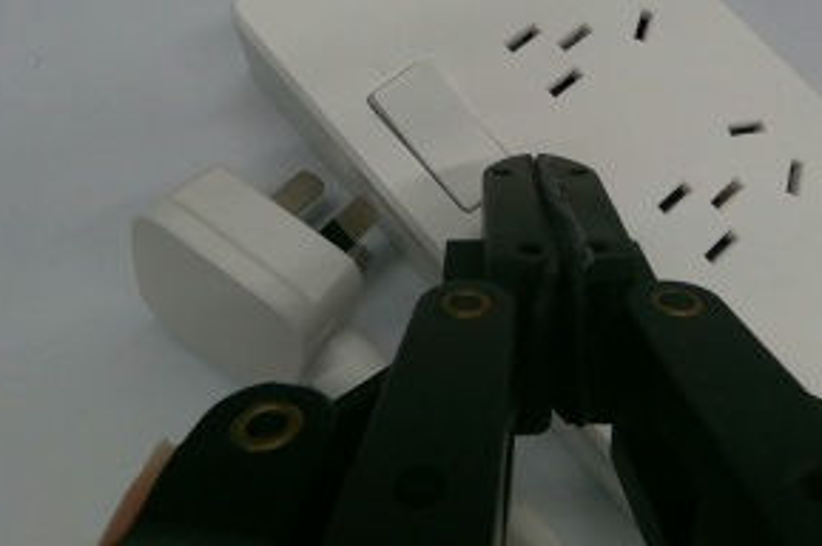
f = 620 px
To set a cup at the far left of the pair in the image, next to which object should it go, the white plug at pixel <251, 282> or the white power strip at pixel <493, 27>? the white plug
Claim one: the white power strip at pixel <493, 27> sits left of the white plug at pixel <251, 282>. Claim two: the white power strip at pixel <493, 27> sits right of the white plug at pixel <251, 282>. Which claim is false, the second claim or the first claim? the first claim
